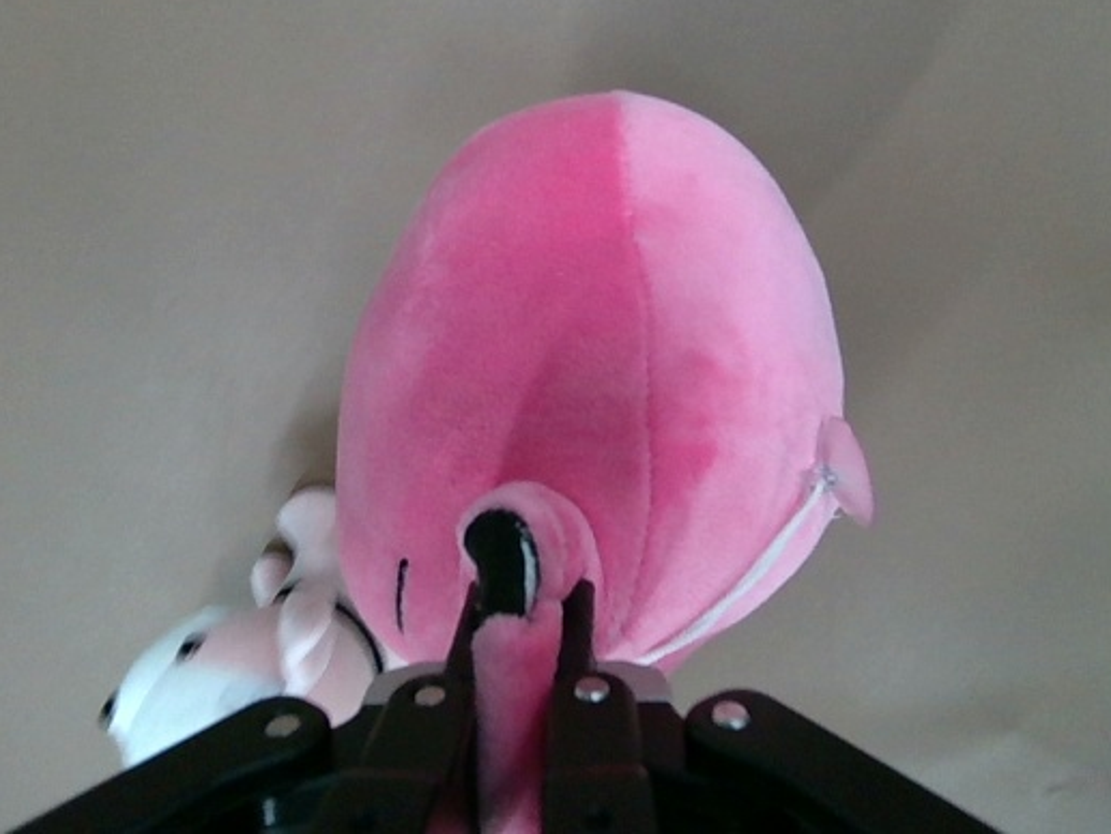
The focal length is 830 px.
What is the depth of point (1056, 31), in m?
0.404
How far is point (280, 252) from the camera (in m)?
0.423
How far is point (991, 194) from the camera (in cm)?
43.7
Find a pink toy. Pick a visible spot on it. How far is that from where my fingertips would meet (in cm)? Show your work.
Where the fingertips would meet: pixel (530, 624), depth ≈ 16.4 cm
Pink toy: pixel (596, 362), depth ≈ 16.1 cm
Forward = object depth − fingertip depth = 16.1 − 16.4 = -0.3 cm
Right of the fingertips ≈ 1.3 cm
Down from the fingertips ≈ -5.2 cm
Distance = √(forward² + right² + down²) = √((-0.3)² + 1.3² + (-5.2)²) = 5.4 cm
